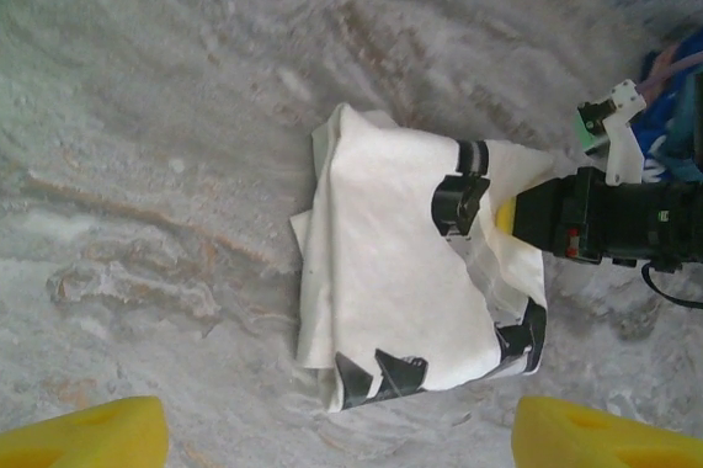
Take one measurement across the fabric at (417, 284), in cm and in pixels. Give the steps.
Real size: about 19.8 cm
Endpoints: (414, 392), (423, 132)
Size in pixels = sqrt((423 - 414)^2 + (392 - 132)^2) = 260 px
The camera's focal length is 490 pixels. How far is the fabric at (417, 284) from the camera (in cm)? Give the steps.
Depth = focal length * real size / size in pixels = 490 * 19.8 / 260 = 37.3 cm
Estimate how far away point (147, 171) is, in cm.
31.4
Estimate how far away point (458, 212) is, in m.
0.398
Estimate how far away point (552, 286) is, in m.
0.508
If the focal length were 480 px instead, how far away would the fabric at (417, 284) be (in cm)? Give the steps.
Depth = focal length * real size / size in pixels = 480 * 19.8 / 260 = 36.6 cm
